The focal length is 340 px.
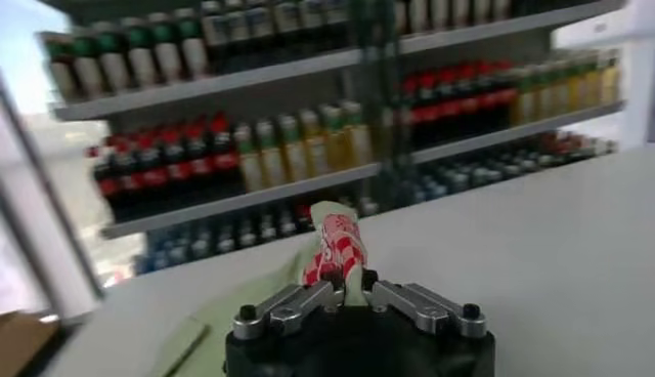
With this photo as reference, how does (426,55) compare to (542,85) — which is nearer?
(542,85)

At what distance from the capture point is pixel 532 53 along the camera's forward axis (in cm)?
144.9

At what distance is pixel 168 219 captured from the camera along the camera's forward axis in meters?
1.05

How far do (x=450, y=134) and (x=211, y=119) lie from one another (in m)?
0.83

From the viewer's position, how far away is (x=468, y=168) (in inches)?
50.01

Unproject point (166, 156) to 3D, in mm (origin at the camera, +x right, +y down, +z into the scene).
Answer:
(-485, -113, 1012)

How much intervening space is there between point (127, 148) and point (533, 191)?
107.7 cm

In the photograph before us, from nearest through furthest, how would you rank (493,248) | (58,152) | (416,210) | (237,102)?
(493,248) → (416,210) → (237,102) → (58,152)

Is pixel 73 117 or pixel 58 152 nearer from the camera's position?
pixel 73 117

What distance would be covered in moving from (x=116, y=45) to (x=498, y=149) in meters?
1.43

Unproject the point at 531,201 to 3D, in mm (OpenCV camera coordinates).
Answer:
(332, 12, 546)

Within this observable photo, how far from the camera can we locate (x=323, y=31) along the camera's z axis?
3.340 ft

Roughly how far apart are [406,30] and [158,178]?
2.924 feet

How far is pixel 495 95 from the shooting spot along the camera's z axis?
44.04 inches

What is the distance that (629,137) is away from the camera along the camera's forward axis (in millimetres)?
1271

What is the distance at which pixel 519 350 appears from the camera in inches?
11.94

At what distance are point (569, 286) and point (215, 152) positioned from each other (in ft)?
3.05

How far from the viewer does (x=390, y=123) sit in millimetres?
1091

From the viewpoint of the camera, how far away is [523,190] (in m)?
0.59

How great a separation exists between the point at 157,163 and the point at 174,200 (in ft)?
0.41

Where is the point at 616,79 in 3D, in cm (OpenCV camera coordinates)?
(102.1, -40.3, 118.2)

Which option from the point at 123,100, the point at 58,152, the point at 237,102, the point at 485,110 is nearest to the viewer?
the point at 123,100

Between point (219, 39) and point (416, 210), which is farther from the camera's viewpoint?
point (219, 39)
